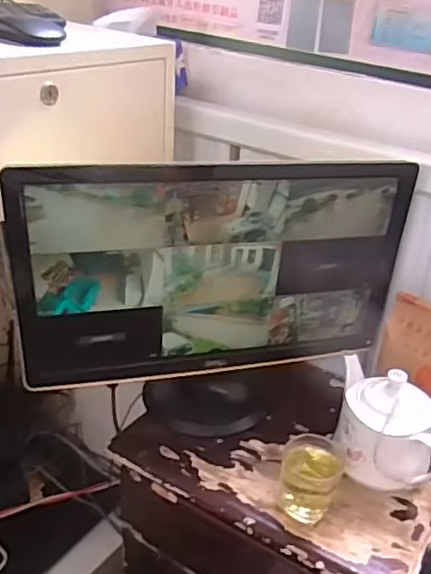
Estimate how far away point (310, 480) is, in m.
0.68
